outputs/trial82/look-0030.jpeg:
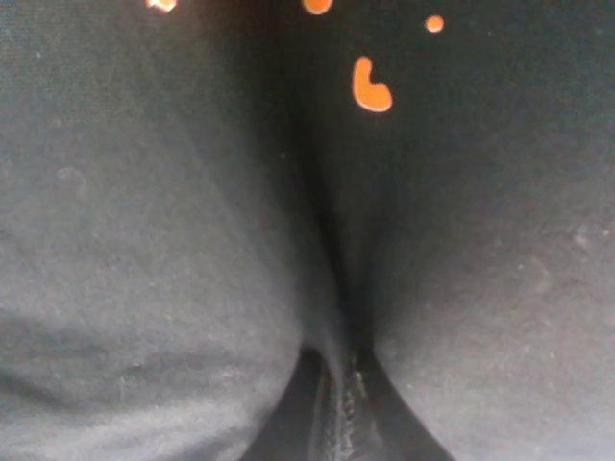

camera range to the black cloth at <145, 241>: 12.6 centimetres
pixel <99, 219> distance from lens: 12.4 centimetres
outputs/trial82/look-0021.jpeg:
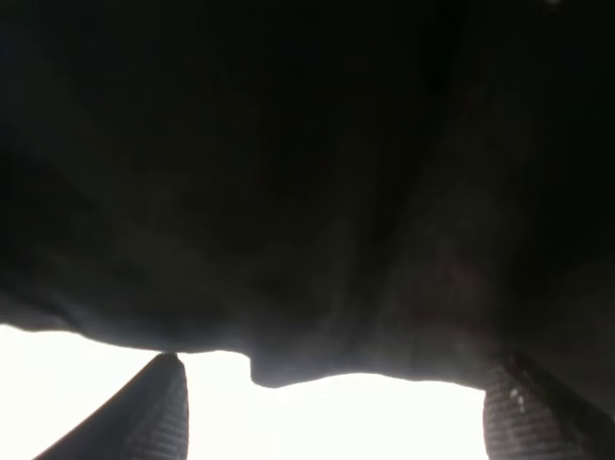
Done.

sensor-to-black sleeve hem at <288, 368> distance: 15.1 centimetres
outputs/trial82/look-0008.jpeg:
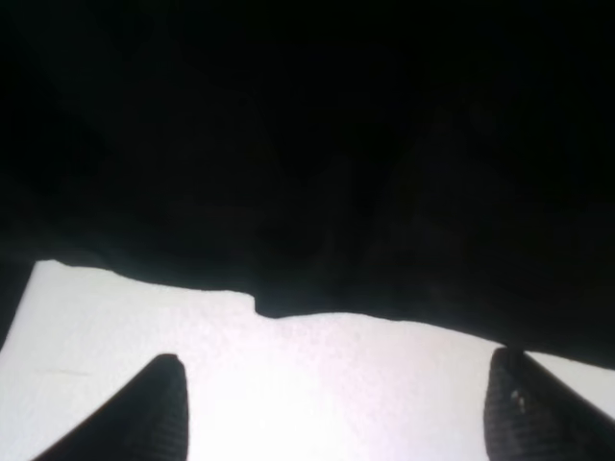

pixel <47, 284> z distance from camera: 19.5 centimetres
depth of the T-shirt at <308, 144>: 15.4 centimetres
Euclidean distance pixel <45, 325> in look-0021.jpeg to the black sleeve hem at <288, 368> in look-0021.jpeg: 6.5 centimetres
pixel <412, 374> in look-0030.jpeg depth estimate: 13.3 centimetres
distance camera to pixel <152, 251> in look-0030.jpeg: 12.7 centimetres
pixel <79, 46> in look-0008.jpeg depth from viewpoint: 15.5 centimetres
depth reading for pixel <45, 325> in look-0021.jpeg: 15.6 centimetres
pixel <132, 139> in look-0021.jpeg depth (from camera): 13.3 centimetres
